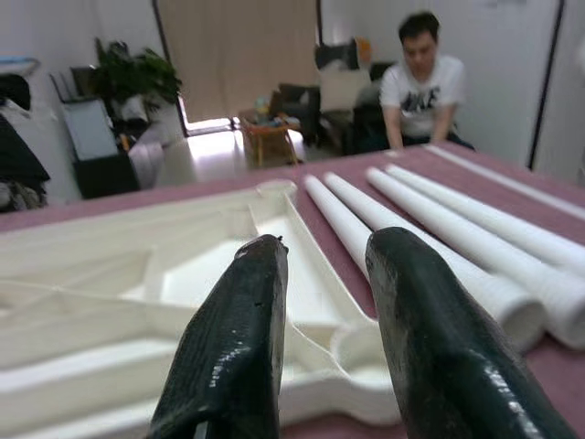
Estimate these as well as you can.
The actual distance between the spot at x=447, y=191 and the spot at x=280, y=329 is close to 0.426 m.
Looking through the camera, the spot at x=282, y=184 is about 0.479 m away.
The camera is separated from the spot at x=447, y=191 by 0.450 m.
